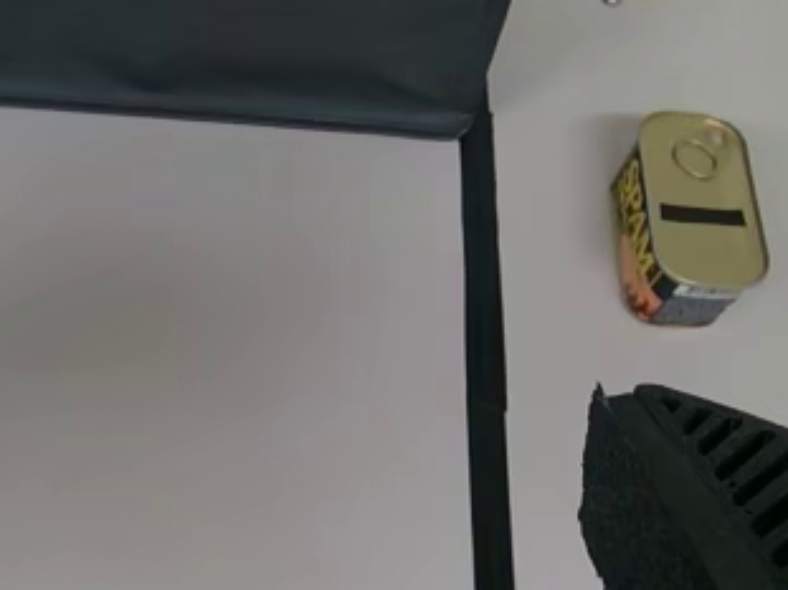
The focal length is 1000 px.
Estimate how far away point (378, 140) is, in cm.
53.5
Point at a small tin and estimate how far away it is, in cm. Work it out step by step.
Position in the image: (695, 251)
Edges: (681, 116), (698, 325)
Size in pixels = √((698 - 681)² + (325 - 116)²) = 210 px
Physical size ≈ 10.6 cm
Depth = focal length · physical size / size in pixels = 1000 · 10.6 / 210 = 50.5 cm
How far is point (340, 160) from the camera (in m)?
0.53
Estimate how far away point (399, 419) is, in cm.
46.7
